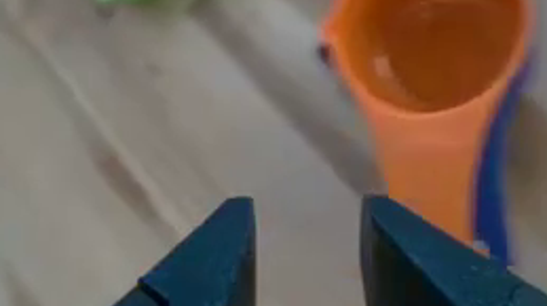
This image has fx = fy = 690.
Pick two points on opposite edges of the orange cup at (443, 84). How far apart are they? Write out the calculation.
True size ≈ 7.2 cm
Opposite edges: (336, 72), (519, 93)
Size in pixels = sqrt((519 - 336)^2 + (93 - 72)^2) = 184 px
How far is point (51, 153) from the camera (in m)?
0.430
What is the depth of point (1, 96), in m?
0.462
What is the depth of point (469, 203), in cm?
25.8
